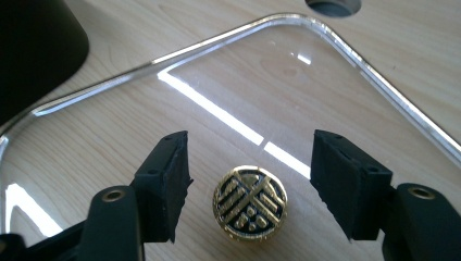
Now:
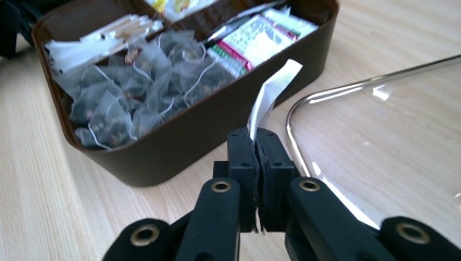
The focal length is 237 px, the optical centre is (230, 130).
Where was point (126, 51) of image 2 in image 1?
out of view
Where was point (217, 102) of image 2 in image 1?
out of view
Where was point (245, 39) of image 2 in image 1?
out of view
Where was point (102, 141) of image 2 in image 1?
out of view
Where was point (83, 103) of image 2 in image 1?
out of view
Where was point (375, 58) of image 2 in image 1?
[153, 39]
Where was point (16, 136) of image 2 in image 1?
out of view
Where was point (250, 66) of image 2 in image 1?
out of view
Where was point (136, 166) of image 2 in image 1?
out of view
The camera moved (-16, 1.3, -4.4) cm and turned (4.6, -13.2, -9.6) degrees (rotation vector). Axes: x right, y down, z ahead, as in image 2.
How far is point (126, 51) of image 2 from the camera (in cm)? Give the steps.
Match in image 1: out of view, so can't triangulate
Depth ≈ 23.0 cm
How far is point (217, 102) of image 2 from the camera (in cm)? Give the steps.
Match in image 1: out of view, so can't triangulate
Depth ≈ 17.5 cm
